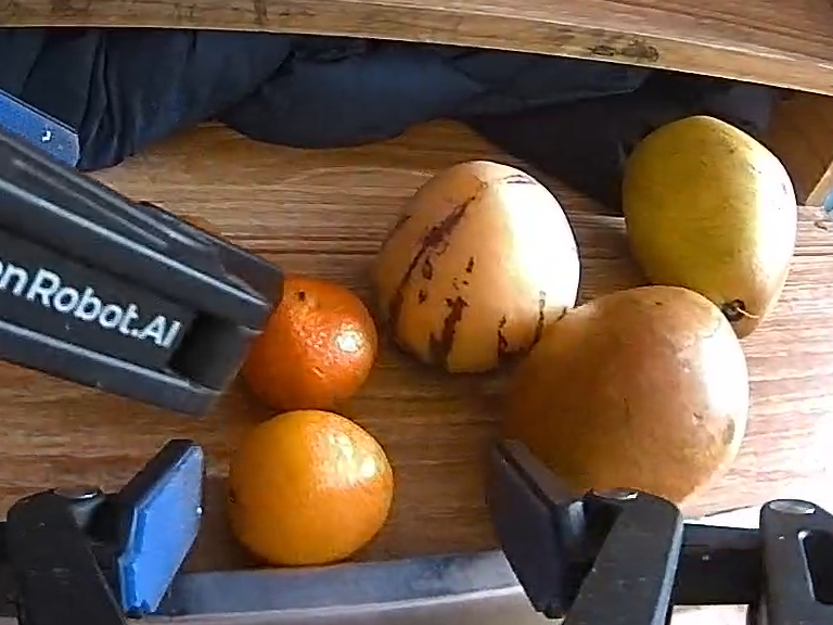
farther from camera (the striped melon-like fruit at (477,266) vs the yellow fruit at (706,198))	The yellow fruit
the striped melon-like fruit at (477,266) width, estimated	5.2 centimeters
